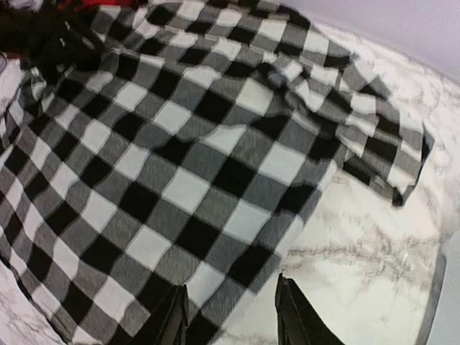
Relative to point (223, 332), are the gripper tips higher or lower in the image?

Higher

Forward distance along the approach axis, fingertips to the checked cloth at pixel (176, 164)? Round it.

20cm

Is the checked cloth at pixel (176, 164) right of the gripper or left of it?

Left

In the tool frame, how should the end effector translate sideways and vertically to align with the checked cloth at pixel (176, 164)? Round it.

Left: 5cm, then down: 3cm

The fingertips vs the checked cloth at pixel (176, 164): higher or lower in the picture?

Lower

